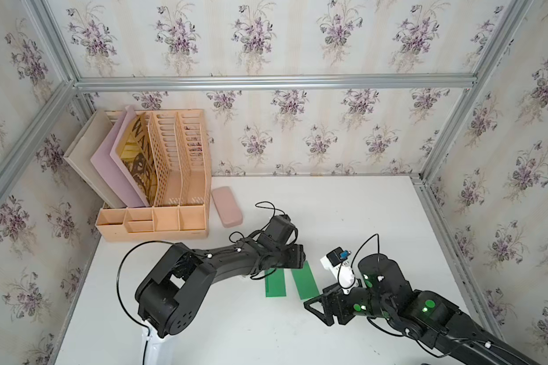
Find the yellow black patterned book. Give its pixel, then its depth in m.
(135, 150), 1.000 m
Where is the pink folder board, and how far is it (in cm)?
(106, 155), 86.9 cm
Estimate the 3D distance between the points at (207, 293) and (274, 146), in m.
0.74
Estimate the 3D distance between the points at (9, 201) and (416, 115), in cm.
119.2
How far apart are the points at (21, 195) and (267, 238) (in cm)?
58.2
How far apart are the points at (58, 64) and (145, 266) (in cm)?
70.1
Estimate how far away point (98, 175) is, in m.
0.91
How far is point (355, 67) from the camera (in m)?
0.97
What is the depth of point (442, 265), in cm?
100.9
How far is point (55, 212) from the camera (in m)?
0.91
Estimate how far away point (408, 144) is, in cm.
117.8
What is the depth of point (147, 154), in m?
1.07
